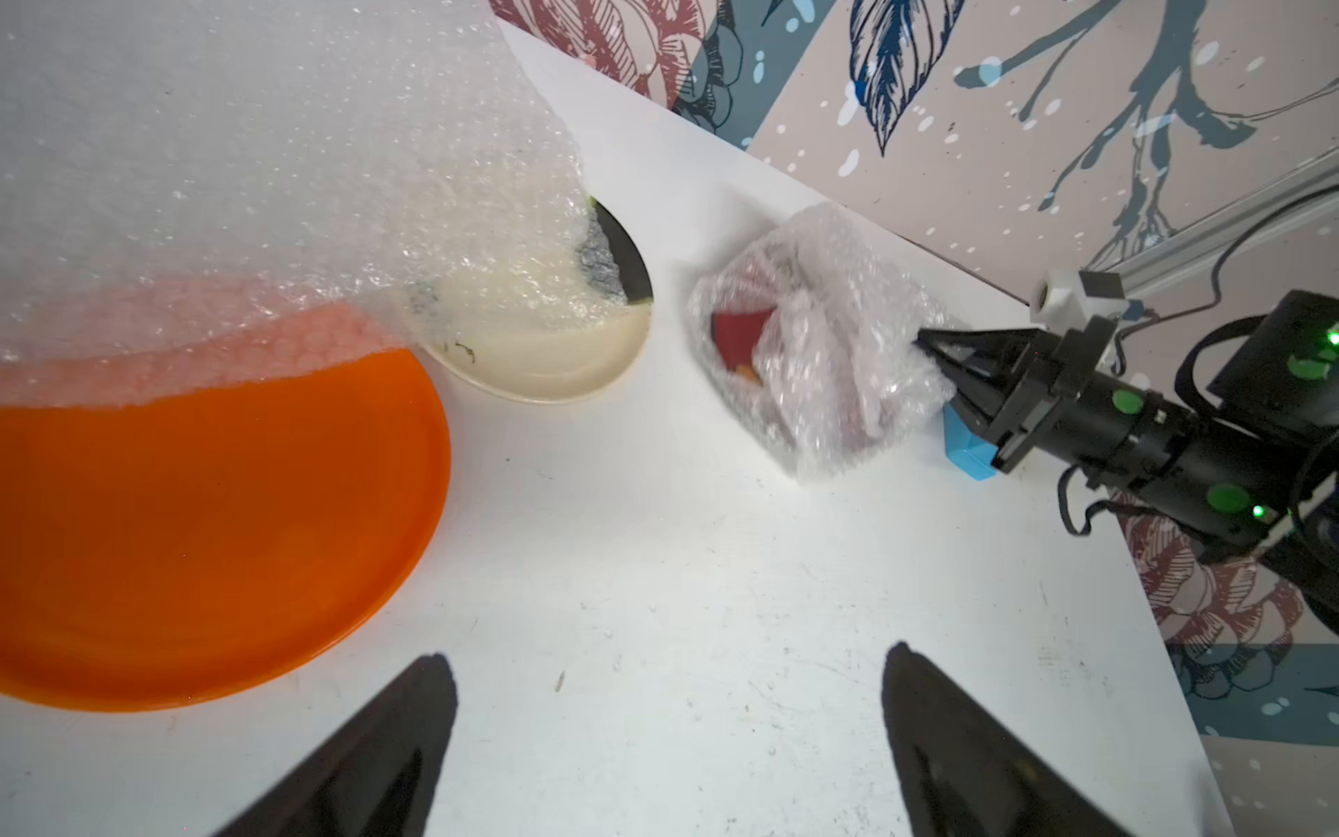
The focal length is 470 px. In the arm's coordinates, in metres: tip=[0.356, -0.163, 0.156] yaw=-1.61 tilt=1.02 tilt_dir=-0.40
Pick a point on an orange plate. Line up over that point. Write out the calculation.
Orange plate: at (203, 522)
Going straight down, the gripper lands at: (503, 665)
Offset right in the image ~ -0.117 m
Offset up in the image ~ 0.045 m
Image right, in the arm's axes = (cos(yaw), sin(yaw)) = (cos(-1.61), sin(-1.61)) = (-0.039, -0.999)
Image up, in the arm's axes = (-sin(yaw), cos(yaw)) = (0.999, -0.039)
Move = offset right * image right + offset up * image up = -0.117 * (-0.039, -0.999) + 0.045 * (0.999, -0.039) = (0.050, 0.115) m
New position = tip + move = (0.356, -0.163) + (0.050, 0.115) = (0.406, -0.048) m
Distance to move = sqrt(0.050**2 + 0.115**2) = 0.125 m
Lined up already (within 0.02 m)? 0.125 >= 0.02, so no
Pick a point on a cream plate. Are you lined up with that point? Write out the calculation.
Cream plate: at (551, 363)
Going straight down, the gripper lands at: (503, 665)
Offset right in the image ~ 0.004 m
Offset up in the image ~ 0.143 m
Image right, in the arm's axes = (cos(yaw), sin(yaw)) = (cos(-1.61), sin(-1.61)) = (-0.039, -0.999)
Image up, in the arm's axes = (-sin(yaw), cos(yaw)) = (0.999, -0.039)
Move = offset right * image right + offset up * image up = 0.004 * (-0.039, -0.999) + 0.143 * (0.999, -0.039) = (0.143, -0.010) m
New position = tip + move = (0.356, -0.163) + (0.143, -0.010) = (0.499, -0.173) m
Distance to move = sqrt(0.143**2 + (-0.010)**2) = 0.143 m
Lined up (within 0.02 m)? 0.143 >= 0.02, so no
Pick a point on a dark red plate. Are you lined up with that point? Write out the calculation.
Dark red plate: at (740, 337)
Going straight down, the gripper lands at: (503, 665)
Offset right in the image ~ 0.134 m
Offset up in the image ~ 0.196 m
Image right, in the arm's axes = (cos(yaw), sin(yaw)) = (cos(-1.61), sin(-1.61)) = (-0.039, -0.999)
Image up, in the arm's axes = (-sin(yaw), cos(yaw)) = (0.999, -0.039)
Move = offset right * image right + offset up * image up = 0.134 * (-0.039, -0.999) + 0.196 * (0.999, -0.039) = (0.191, -0.142) m
New position = tip + move = (0.356, -0.163) + (0.191, -0.142) = (0.547, -0.305) m
Distance to move = sqrt(0.191**2 + (-0.142)**2) = 0.238 m
Lined up (within 0.02 m)? 0.238 >= 0.02, so no
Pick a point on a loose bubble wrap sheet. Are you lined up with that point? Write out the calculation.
Loose bubble wrap sheet: at (253, 182)
Going straight down, the gripper lands at: (503, 665)
Offset right in the image ~ -0.133 m
Offset up in the image ~ 0.167 m
Image right, in the arm's axes = (cos(yaw), sin(yaw)) = (cos(-1.61), sin(-1.61)) = (-0.039, -0.999)
Image up, in the arm's axes = (-sin(yaw), cos(yaw)) = (0.999, -0.039)
Move = offset right * image right + offset up * image up = -0.133 * (-0.039, -0.999) + 0.167 * (0.999, -0.039) = (0.172, 0.126) m
New position = tip + move = (0.356, -0.163) + (0.172, 0.126) = (0.528, -0.037) m
Distance to move = sqrt(0.172**2 + 0.126**2) = 0.213 m
Lined up (within 0.02 m)? 0.213 >= 0.02, so no
